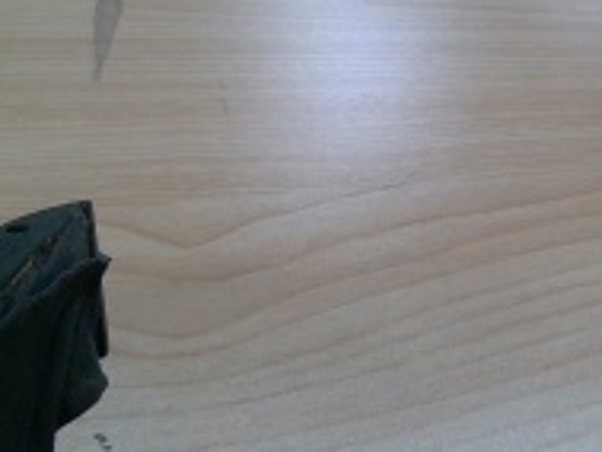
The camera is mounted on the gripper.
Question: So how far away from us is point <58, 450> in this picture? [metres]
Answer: 0.127 metres

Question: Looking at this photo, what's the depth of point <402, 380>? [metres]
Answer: 0.142 metres

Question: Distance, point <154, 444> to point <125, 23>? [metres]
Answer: 0.145 metres

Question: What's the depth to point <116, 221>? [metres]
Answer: 0.166 metres

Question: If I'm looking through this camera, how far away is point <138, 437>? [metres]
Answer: 0.130 metres

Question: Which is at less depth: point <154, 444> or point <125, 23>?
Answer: point <154, 444>

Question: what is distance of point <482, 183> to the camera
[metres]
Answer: 0.185 metres

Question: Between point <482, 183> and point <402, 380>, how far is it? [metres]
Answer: 0.067 metres

